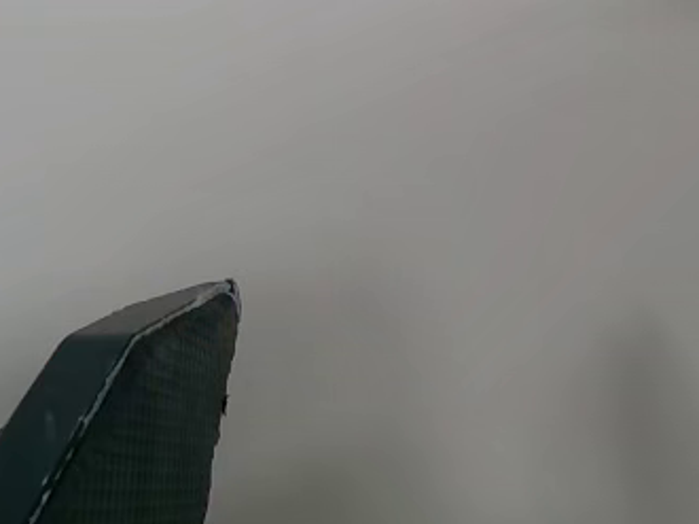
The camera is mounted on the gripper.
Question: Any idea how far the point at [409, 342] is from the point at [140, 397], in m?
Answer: Looks like 0.068m.

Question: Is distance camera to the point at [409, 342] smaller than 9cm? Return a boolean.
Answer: false

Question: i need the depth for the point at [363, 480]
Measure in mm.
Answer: I'd estimate 124mm.

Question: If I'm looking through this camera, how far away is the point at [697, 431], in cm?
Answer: Depth: 12.3cm.

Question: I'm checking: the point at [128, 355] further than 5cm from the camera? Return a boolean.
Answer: true

